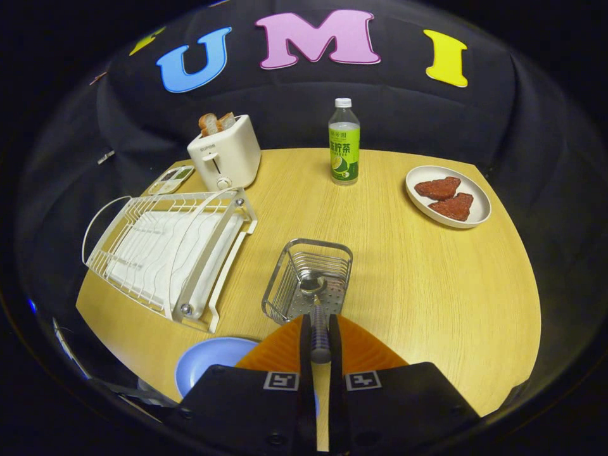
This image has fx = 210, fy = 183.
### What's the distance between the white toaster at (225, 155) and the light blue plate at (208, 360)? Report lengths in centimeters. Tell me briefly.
Around 40.5 centimetres, point to point.

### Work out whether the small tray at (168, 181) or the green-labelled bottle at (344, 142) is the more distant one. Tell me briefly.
The small tray sits farther back.

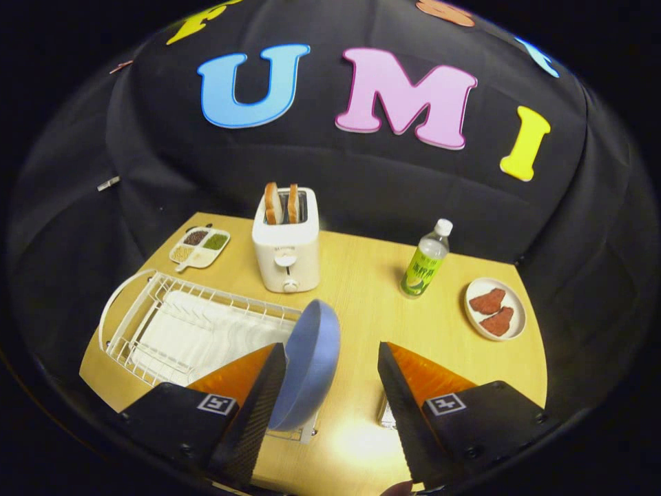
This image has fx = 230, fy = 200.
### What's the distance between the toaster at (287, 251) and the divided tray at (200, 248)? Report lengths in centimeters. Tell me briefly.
Around 31.4 centimetres, point to point.

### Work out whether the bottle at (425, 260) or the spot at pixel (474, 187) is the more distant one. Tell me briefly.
The spot at pixel (474, 187) sits farther back.

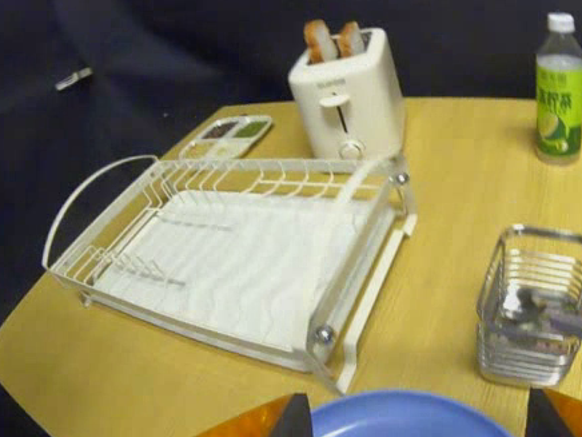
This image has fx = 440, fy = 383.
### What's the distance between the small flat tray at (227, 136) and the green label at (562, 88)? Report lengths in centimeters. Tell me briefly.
Around 55.5 centimetres, point to point.

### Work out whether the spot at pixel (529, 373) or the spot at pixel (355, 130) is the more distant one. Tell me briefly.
The spot at pixel (355, 130) sits farther back.

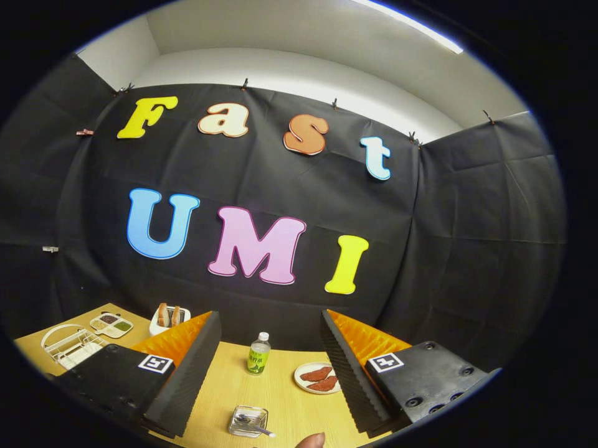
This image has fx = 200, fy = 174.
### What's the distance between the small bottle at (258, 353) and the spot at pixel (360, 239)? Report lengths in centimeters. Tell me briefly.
Around 66.3 centimetres, point to point.

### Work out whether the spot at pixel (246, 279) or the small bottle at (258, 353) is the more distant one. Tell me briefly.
The spot at pixel (246, 279) sits farther back.

